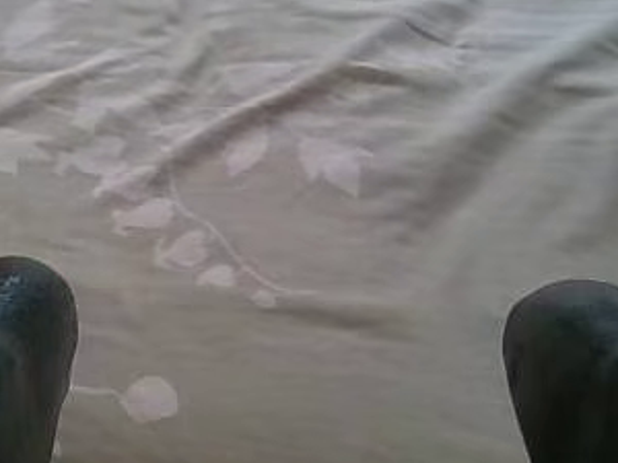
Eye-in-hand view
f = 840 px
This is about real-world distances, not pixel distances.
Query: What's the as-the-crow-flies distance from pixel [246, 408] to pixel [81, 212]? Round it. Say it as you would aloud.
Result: twelve centimetres
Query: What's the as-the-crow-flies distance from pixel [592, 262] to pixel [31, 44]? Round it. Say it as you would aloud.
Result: thirty-one centimetres
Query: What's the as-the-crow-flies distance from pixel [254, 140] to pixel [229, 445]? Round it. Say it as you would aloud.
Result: sixteen centimetres
